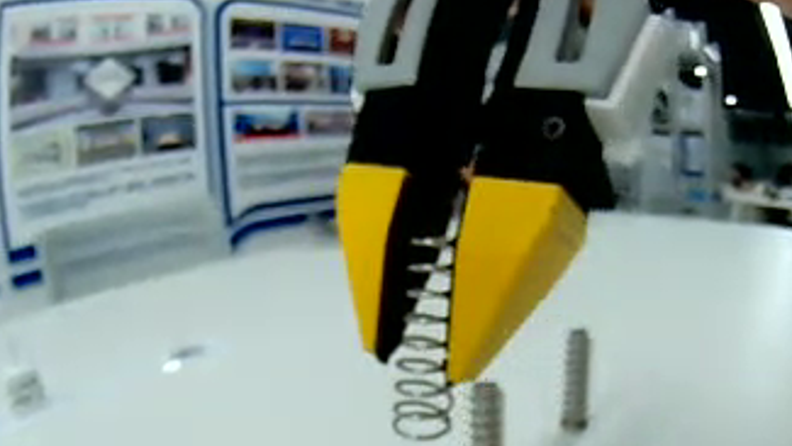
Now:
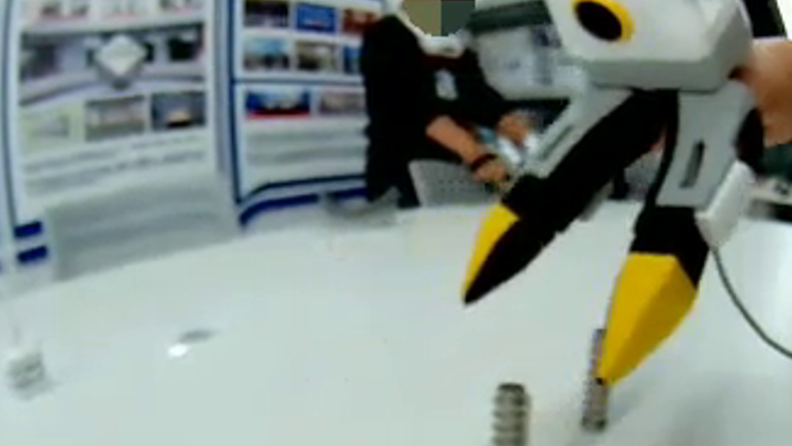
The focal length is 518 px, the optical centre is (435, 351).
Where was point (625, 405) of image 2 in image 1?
[605, 405]
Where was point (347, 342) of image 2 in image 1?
[334, 355]
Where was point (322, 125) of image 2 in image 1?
[310, 145]
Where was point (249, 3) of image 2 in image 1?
[236, 25]
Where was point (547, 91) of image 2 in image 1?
hidden
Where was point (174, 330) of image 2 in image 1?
[167, 347]
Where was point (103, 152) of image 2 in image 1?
[94, 176]
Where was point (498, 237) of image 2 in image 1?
moved
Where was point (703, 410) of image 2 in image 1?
[684, 408]
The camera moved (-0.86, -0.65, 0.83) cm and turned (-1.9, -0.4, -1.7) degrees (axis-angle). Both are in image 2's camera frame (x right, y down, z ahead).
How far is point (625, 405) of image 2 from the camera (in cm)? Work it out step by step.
In image 1: (605, 405)
Lens distortion: too large to triangulate
Estimated depth: about 30.6 cm
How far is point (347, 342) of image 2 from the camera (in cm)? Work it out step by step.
In image 1: (334, 355)
Lens distortion: small
Without the rotation = (334, 355) rotated by (1.9, 0.4, 1.7) degrees = (338, 335)
Disparity in x = 338 - 347 = -9 px, too small to triangulate
Estimated depth: about 42.2 cm
